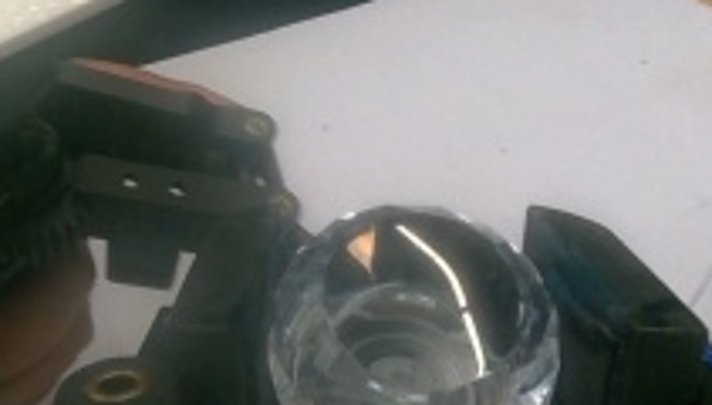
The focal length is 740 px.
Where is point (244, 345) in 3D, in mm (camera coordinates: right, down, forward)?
(-12, 16, 79)

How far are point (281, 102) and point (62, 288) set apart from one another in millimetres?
256

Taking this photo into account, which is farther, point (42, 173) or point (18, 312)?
point (18, 312)

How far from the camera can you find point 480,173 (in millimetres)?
356

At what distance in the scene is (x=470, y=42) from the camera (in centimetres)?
46.1

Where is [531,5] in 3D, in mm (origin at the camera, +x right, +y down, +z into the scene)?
(115, -129, 493)

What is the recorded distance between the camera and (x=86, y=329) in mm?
194

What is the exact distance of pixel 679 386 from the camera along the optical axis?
0.076 meters

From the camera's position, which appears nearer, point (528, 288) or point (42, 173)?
point (528, 288)

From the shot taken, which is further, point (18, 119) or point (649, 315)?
point (18, 119)

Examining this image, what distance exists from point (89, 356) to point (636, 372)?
249 millimetres

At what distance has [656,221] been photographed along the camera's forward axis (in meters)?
0.322

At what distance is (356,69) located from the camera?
1.454ft

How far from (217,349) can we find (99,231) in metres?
0.101

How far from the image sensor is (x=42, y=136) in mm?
148

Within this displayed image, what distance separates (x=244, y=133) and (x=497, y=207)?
187 mm

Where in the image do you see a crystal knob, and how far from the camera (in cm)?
(406, 349), 8.5 cm

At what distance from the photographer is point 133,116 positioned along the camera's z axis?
166 millimetres
